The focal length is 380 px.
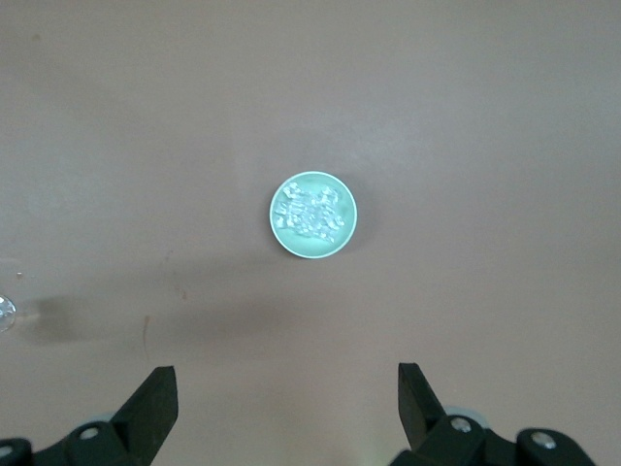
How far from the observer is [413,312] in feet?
2.157

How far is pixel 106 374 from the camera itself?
2.163 feet

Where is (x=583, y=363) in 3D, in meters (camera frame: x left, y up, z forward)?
(-0.492, -0.234, 0.675)

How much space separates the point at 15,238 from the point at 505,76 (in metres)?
0.865

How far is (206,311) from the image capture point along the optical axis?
2.132 feet

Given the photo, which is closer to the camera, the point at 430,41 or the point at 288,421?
the point at 430,41

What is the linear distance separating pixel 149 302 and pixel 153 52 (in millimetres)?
413

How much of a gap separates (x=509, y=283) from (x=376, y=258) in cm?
24.1

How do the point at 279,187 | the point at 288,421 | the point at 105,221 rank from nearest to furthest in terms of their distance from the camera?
1. the point at 279,187
2. the point at 105,221
3. the point at 288,421

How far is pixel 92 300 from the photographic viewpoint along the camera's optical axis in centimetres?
64.4

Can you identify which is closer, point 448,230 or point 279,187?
point 279,187

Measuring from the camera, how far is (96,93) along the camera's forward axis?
60.6cm

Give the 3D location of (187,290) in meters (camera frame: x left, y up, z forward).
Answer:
(0.215, -0.097, 0.645)

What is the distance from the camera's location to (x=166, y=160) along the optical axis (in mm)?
620

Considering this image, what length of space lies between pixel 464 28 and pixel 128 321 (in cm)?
74.9

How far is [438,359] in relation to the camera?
0.669 m

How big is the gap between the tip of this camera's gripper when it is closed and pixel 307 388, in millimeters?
551

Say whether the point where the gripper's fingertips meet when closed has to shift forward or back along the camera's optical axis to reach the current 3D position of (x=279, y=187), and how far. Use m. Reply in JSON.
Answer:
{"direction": "forward", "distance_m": 0.419}

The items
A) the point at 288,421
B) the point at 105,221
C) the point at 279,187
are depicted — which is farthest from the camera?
the point at 288,421

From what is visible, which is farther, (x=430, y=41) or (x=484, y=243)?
(x=484, y=243)

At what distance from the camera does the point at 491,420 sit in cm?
68.4

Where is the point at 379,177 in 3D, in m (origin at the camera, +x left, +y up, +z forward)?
(-0.113, 0.096, 0.630)

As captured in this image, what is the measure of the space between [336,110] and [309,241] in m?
0.220

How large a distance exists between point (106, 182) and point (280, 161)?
0.293 m

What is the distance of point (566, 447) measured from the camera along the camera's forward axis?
92 millimetres

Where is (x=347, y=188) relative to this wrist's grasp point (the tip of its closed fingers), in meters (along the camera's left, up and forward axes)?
(-0.070, 0.136, 0.467)

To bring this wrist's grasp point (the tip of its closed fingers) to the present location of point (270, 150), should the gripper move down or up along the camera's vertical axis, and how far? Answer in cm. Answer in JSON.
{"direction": "up", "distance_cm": 19.8}
